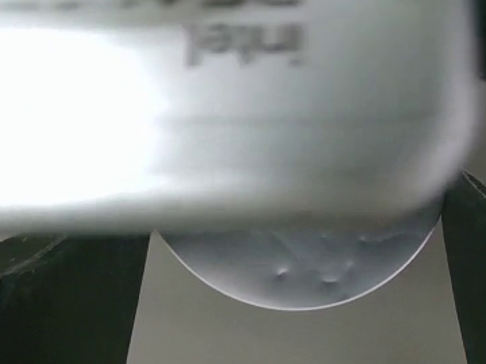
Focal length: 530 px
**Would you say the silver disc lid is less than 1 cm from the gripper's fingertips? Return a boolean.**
False

